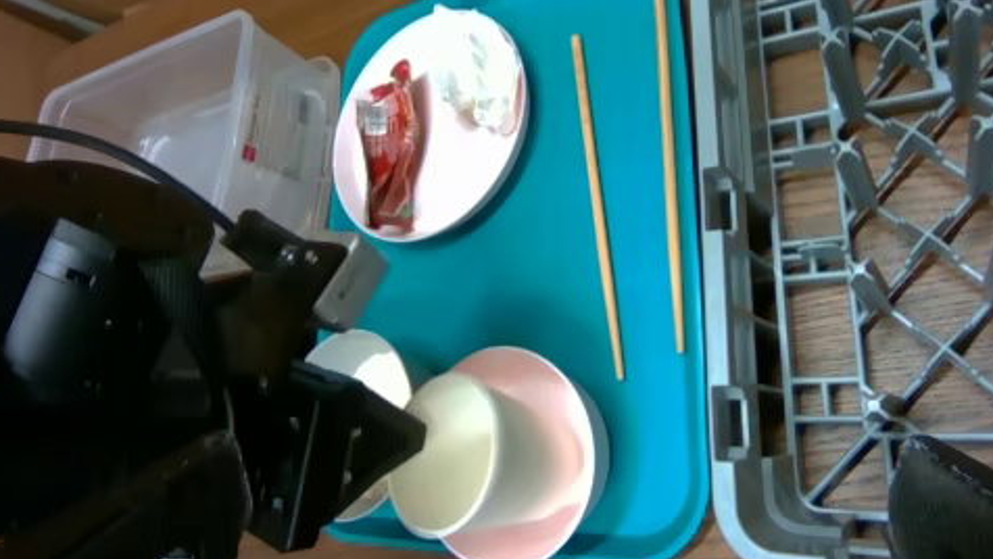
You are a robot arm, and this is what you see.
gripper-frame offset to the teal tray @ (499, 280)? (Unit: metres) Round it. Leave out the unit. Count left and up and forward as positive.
+0.05, -0.16, +0.34

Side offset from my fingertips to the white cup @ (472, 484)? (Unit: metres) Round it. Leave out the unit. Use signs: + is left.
+0.05

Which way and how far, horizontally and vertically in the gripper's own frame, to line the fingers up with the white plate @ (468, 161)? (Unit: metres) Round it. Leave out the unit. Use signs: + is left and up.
+0.07, -0.10

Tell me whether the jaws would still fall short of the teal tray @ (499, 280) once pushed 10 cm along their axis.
Yes.

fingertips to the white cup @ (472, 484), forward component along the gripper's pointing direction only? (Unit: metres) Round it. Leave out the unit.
0.17

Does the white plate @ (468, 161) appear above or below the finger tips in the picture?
Above.

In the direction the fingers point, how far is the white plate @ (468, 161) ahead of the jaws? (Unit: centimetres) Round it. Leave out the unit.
40

